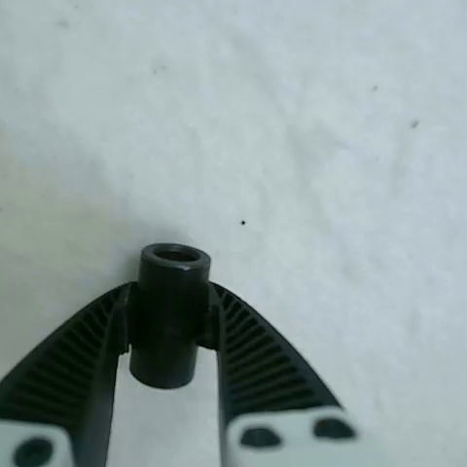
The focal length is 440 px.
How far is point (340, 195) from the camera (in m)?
0.115
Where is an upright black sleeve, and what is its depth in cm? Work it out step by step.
Pixel: (173, 311)
Endpoints: (165, 389), (181, 244)
Span in the image = √((181 - 165)² + (389 - 244)²) = 146 px
Physical span ≈ 3.8 cm
Distance = focal length · physical span / span in the image = 440 · 3.8 / 146 = 11.5 cm
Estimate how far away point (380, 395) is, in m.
0.131
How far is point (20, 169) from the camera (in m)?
0.113
